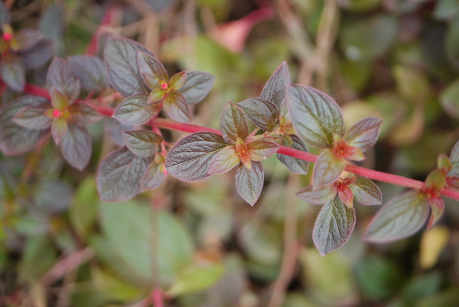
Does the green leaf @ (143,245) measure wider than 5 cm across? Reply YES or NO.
NO
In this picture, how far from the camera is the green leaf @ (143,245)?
Approximately 21.7 cm.
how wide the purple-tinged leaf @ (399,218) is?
That'd be about 0.9 cm.
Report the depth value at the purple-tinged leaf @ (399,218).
That's 14.5 cm.
